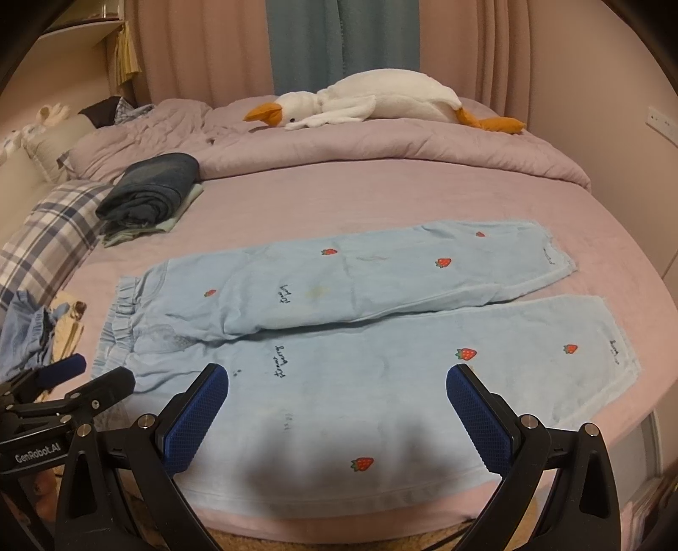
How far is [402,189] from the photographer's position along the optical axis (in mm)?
469

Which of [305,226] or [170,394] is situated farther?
[305,226]

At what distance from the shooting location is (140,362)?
0.776 feet

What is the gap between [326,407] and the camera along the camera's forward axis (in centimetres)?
21.0

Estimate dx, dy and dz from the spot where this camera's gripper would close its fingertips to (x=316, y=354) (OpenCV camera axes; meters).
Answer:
(-0.021, 0.024, 0.116)

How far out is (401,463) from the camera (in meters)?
0.171

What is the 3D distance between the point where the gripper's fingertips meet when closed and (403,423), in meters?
0.112

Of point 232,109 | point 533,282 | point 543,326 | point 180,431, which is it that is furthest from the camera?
point 232,109

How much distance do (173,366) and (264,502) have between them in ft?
0.550

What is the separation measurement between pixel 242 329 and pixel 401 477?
0.196 metres

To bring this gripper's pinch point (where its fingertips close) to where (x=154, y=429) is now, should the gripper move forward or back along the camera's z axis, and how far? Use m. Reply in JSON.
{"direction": "back", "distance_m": 0.069}

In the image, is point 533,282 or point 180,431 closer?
point 180,431

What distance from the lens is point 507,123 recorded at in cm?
60.8

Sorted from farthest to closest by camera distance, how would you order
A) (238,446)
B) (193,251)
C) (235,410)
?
(193,251)
(235,410)
(238,446)

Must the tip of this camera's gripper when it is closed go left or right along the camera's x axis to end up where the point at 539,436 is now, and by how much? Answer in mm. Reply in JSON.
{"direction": "right", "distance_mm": 61}

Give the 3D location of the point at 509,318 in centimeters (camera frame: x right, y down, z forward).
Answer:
(19.6, 3.1, 25.2)

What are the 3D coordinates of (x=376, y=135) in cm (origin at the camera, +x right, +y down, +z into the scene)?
(9.4, -37.6, 55.4)

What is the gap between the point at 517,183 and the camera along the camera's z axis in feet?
1.634

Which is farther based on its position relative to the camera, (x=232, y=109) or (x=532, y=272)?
(x=232, y=109)

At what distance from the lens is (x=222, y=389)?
104mm

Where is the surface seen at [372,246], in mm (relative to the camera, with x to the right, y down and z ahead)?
(45, -58, 341)

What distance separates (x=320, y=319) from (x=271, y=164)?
0.490 metres

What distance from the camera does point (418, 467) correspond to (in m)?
0.166

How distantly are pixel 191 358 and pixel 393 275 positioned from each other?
232mm

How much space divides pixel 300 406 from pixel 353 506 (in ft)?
0.323

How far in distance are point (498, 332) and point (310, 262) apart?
0.757 ft

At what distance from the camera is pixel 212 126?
857 millimetres
